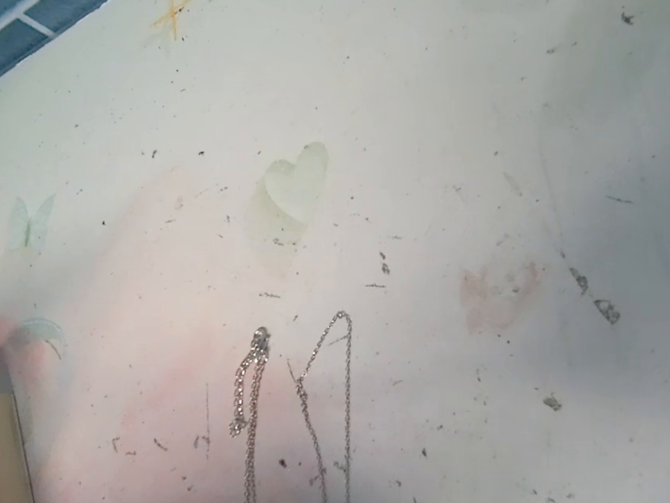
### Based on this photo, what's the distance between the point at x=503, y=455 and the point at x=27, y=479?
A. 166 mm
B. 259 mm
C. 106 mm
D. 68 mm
B

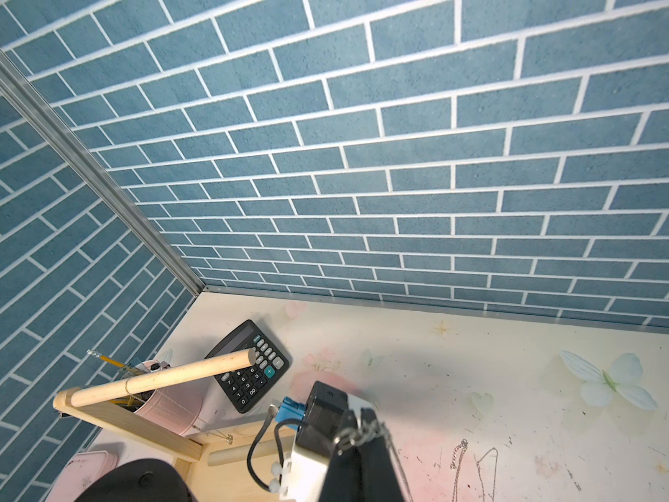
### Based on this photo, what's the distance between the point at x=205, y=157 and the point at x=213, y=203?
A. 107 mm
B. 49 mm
A

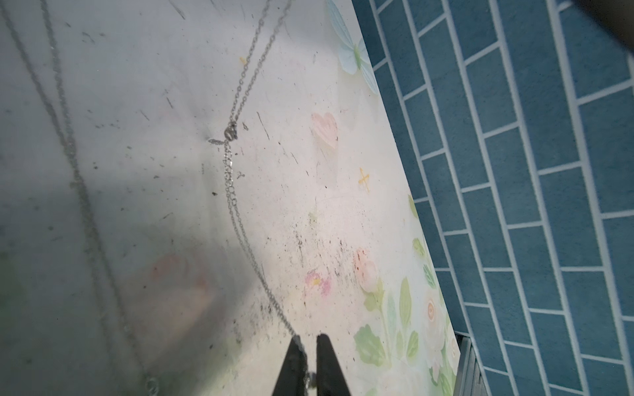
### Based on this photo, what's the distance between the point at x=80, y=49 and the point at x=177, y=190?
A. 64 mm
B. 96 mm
A

